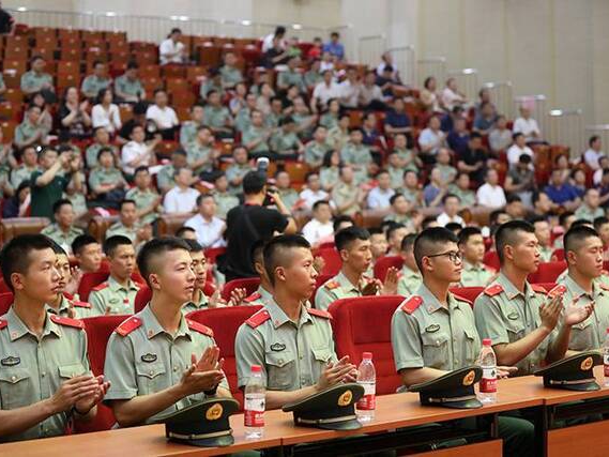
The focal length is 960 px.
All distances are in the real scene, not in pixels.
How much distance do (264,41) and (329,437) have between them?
13861 millimetres

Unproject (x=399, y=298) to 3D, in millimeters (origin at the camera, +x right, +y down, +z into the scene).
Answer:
(496, 362, 4982)

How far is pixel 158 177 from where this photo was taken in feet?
36.9

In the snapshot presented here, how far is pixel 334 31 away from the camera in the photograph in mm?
18523

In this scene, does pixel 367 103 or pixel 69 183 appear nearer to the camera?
pixel 69 183

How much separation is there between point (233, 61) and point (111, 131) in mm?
3641

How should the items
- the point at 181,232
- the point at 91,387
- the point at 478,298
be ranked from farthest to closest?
the point at 181,232
the point at 478,298
the point at 91,387

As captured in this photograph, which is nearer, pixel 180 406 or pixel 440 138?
pixel 180 406

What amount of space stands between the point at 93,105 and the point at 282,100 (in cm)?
304

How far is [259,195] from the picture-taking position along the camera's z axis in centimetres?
718

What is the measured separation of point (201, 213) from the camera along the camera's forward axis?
9677 millimetres

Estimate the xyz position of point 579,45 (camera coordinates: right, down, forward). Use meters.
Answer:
(4.67, -3.11, 16.28)

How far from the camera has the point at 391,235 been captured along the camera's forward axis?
8947mm

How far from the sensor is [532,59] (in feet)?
55.4

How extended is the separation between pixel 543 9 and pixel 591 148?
3.18 meters

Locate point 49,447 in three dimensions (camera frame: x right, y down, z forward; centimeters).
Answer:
(-87, 75, 324)

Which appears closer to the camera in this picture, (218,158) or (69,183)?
(69,183)

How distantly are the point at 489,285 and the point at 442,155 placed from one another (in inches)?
317

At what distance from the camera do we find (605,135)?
52.2 ft

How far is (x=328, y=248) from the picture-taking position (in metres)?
8.31

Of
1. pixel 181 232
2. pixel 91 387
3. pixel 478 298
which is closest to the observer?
pixel 91 387

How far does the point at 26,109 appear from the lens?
12197 millimetres

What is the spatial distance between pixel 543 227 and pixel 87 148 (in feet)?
17.9
